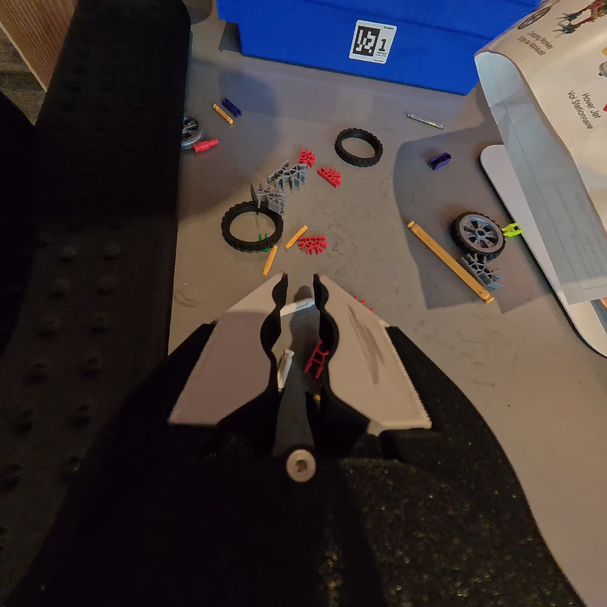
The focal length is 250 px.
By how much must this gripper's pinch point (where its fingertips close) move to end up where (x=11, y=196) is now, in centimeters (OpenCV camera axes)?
(-17.7, -5.0, 0.2)

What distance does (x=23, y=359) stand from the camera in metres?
0.124

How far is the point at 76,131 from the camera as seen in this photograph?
0.180 metres

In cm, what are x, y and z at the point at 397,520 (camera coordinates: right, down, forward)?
(1.6, 3.8, 4.4)

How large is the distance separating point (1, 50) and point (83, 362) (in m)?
2.222

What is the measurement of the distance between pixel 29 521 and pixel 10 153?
0.204m

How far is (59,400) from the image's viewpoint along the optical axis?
0.119 m

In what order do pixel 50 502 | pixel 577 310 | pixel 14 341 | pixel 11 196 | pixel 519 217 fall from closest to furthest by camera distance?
pixel 50 502 → pixel 14 341 → pixel 11 196 → pixel 577 310 → pixel 519 217

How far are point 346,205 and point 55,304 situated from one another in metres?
0.204

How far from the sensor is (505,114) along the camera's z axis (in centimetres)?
18.1

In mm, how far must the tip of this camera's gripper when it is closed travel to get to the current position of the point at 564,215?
166

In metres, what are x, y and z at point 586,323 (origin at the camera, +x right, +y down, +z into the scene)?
(0.217, 0.015, 0.196)

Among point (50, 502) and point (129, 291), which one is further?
point (129, 291)

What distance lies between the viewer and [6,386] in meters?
0.119

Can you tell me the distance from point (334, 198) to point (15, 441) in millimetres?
238

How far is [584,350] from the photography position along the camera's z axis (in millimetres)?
190

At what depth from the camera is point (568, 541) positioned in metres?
0.141

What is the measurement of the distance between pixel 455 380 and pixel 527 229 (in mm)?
163

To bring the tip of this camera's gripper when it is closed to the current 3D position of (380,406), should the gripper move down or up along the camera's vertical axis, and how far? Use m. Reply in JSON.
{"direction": "down", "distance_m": 0.042}

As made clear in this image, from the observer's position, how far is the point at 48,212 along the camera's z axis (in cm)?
15.4

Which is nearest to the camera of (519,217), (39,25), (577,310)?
(577,310)

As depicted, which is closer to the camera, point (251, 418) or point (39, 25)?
point (251, 418)

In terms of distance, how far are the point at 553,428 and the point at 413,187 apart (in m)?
0.210

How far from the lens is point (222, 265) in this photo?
7.10 inches

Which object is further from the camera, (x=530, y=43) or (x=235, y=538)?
(x=530, y=43)

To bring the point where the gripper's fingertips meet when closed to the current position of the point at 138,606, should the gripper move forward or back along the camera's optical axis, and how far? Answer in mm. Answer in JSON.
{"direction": "back", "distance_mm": 116}

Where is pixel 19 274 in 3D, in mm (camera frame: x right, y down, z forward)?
(-155, -16, 139)
